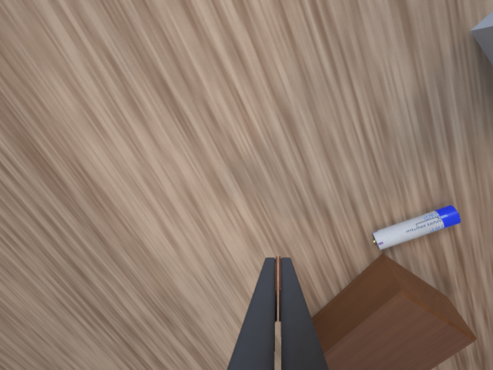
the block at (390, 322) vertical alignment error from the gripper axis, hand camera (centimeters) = 4.1 down
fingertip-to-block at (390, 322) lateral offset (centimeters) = 5.9 right
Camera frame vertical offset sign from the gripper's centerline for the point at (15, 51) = up
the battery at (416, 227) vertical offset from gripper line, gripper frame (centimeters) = 0.4 up
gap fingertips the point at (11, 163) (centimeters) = 15.7
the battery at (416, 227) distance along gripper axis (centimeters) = 3.0
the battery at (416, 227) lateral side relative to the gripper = right
